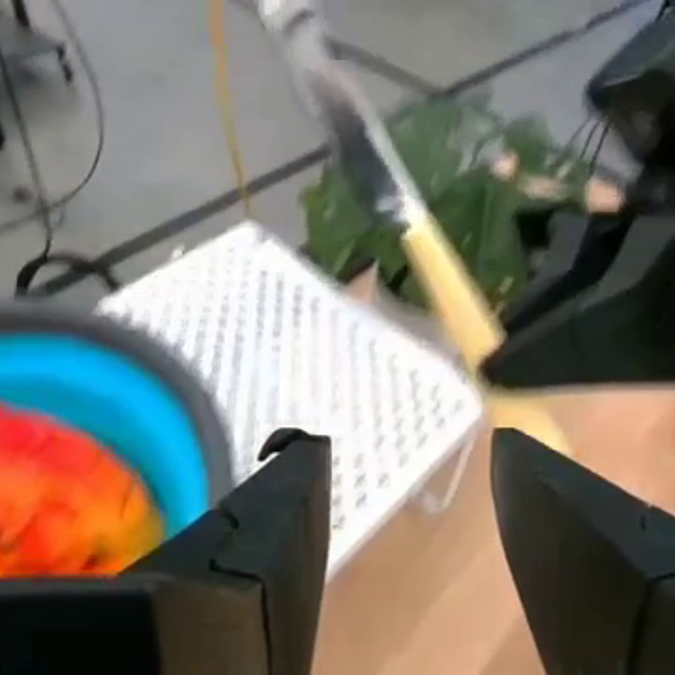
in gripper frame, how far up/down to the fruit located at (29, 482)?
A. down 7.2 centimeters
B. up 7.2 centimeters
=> A
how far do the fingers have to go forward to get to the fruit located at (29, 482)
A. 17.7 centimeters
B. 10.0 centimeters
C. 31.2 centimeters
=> B
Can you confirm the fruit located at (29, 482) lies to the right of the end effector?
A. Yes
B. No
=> B
